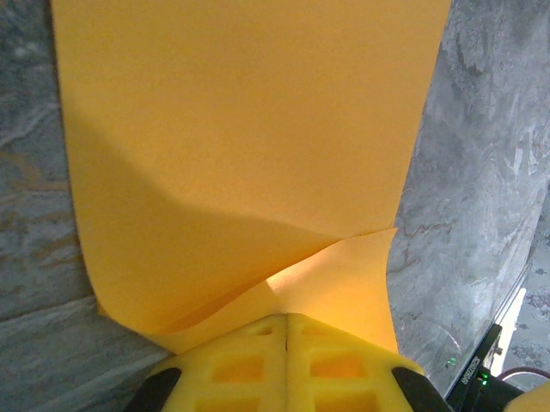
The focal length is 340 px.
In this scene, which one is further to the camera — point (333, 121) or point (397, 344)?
point (397, 344)

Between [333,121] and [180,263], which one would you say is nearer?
[180,263]

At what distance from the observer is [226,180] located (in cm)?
6.9

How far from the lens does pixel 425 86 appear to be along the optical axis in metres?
0.12

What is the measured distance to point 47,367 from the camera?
0.05 metres

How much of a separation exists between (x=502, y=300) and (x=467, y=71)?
369 millimetres

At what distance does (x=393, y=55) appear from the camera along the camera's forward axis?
3.88 inches

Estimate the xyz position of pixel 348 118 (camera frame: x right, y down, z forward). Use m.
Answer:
(0.019, -0.024, 0.091)

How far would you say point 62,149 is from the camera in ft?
0.15

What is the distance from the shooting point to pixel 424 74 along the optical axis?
116 millimetres

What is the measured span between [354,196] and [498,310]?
41.5 cm

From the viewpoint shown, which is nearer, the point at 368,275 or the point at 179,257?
the point at 179,257

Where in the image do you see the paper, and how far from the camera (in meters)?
(241, 129), 0.068 meters

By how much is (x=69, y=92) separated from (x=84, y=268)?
1.05 inches

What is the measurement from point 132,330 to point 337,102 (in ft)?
0.23

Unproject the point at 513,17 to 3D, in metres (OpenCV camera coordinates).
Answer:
(0.118, -0.095, 0.168)

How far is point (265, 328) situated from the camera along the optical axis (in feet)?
0.26

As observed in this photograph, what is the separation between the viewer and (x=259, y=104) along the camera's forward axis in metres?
0.07
